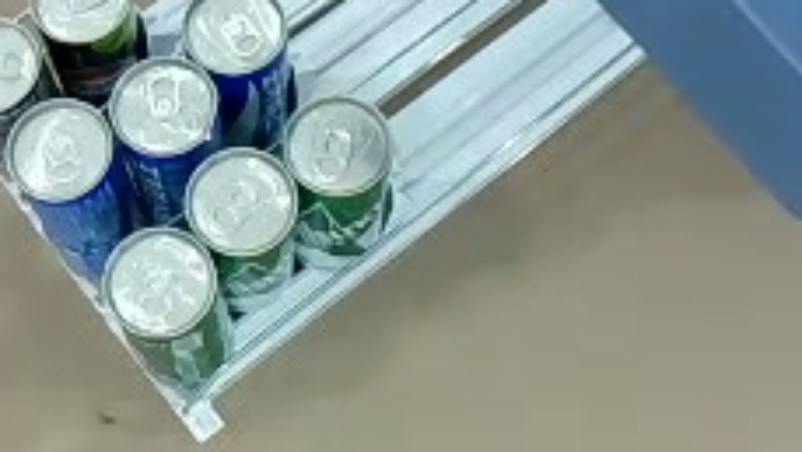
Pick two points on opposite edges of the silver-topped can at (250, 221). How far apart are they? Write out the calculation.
True size ~ 4.6 cm
Opposite edges: (203, 244), (295, 200)
Size in the image = sqrt((295 - 203)**2 + (244 - 200)**2) = 102 px
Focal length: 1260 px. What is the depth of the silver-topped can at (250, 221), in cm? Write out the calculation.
Depth = focal length * true size / size in the image = 1260 * 4.6 / 102 = 56.8 cm
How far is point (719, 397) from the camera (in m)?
0.697
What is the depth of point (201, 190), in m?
0.577
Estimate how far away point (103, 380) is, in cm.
69.0
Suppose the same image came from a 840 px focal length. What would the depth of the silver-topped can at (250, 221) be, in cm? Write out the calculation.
Depth = focal length * true size / size in the image = 840 * 4.6 / 102 = 37.9 cm
